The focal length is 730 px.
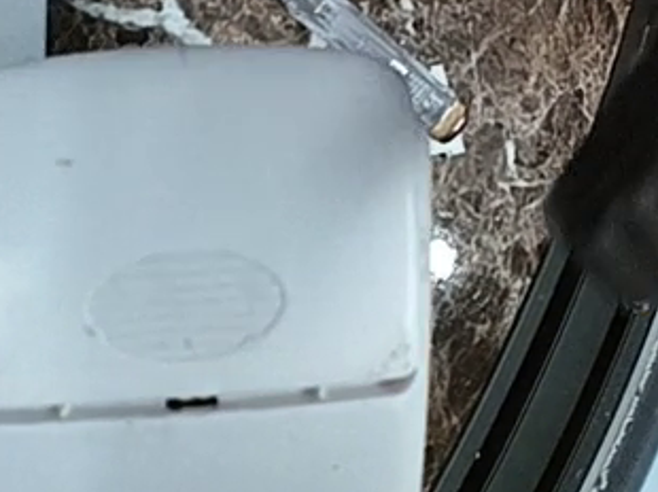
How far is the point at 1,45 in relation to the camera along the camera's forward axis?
0.144m

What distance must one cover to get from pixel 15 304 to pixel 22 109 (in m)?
0.019

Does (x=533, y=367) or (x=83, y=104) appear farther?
(x=533, y=367)

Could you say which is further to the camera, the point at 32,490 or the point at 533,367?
the point at 533,367

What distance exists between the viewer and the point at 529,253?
226 mm

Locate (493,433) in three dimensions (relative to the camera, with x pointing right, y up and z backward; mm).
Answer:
(53, -58, -221)

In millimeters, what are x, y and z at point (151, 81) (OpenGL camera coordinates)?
(-17, 16, -67)

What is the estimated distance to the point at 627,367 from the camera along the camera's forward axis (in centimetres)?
24.4

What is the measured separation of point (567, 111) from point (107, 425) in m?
0.202

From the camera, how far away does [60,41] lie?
16.9 cm

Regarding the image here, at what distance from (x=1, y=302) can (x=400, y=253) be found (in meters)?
0.040

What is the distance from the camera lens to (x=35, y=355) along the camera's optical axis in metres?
0.068

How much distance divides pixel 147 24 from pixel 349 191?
0.418 feet

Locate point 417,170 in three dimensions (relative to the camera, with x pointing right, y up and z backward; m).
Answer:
(0.009, 0.008, -0.075)

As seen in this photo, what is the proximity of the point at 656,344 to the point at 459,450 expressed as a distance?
0.287ft

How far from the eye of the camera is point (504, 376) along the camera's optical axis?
223mm

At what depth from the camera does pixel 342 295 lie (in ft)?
0.243

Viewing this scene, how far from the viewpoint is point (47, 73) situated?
0.065m

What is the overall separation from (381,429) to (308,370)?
0.037 feet

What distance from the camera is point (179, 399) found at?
7.2 centimetres

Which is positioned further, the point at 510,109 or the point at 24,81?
the point at 510,109
